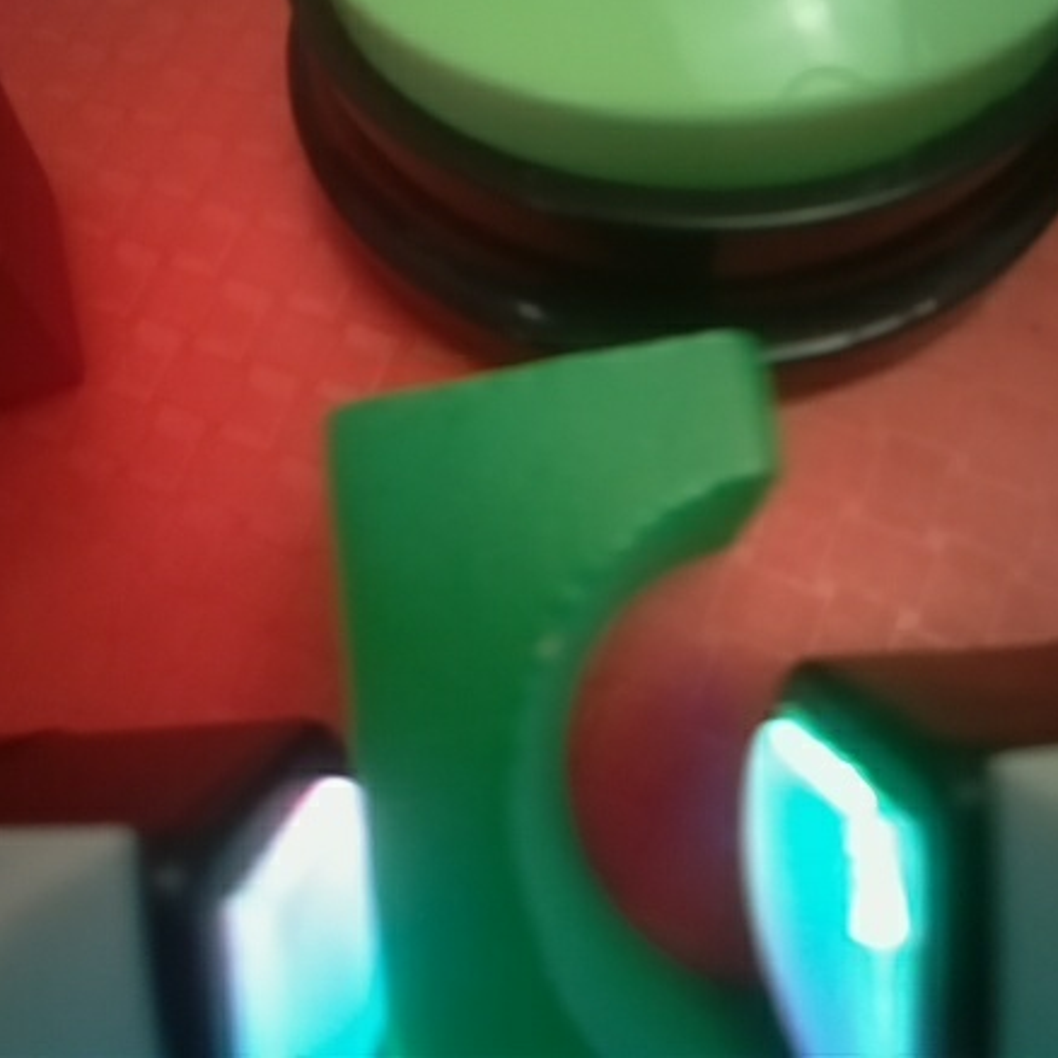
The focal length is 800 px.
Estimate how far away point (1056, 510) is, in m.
0.076
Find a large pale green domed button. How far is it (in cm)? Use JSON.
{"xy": [643, 42], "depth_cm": 5.3}
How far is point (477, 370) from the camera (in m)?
0.083
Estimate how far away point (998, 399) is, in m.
0.079
